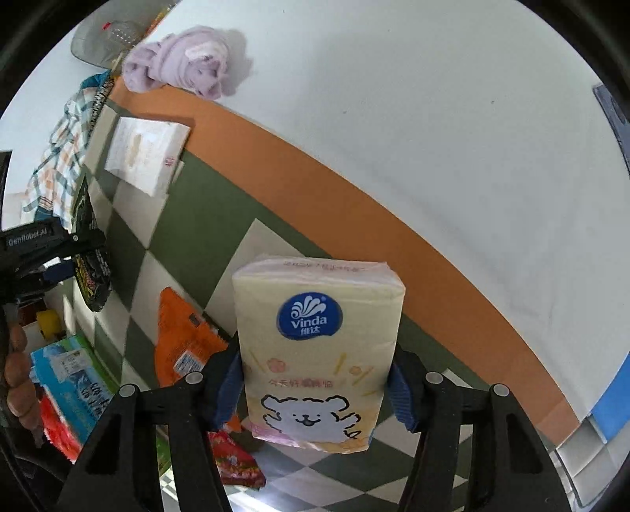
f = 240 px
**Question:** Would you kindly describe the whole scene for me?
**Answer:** A black gripper is around a cream package with a cartoon animal on it, above a green-and-white checked surface with an orange border. Colourful snack packets lie to the left, with a rolled purple cloth and a white packet further up. Another black gripper and some fingers are visible at the left edge, and a plain white surface fills the upper right.

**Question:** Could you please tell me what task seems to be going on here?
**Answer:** Gripping a pack of tissues.

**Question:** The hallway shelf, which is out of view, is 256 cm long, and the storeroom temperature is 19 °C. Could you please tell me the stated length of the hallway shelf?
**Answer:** The hallway shelf is stated to be 256 cm long.

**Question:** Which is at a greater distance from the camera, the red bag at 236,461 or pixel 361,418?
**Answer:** red bag at 236,461

